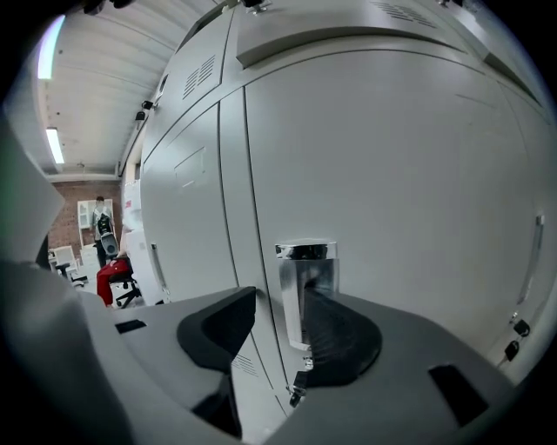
Query: Say the depth of the handle at <301, 283>. Say it as you would aloud.
Result: Nine centimetres.
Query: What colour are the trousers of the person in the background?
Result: The trousers are red.
Query: how far between the handle at <301, 283> and the surface at <182, 147>
Say it as you would aloud.
Result: Twenty centimetres.
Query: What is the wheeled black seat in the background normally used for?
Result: Sitting at a desk
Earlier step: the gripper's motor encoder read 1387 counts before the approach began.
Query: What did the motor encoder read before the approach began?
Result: It read 1387 counts.
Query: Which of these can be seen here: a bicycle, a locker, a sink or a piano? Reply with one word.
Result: Locker
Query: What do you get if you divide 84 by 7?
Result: Dividing 84 by 7 gives 12.
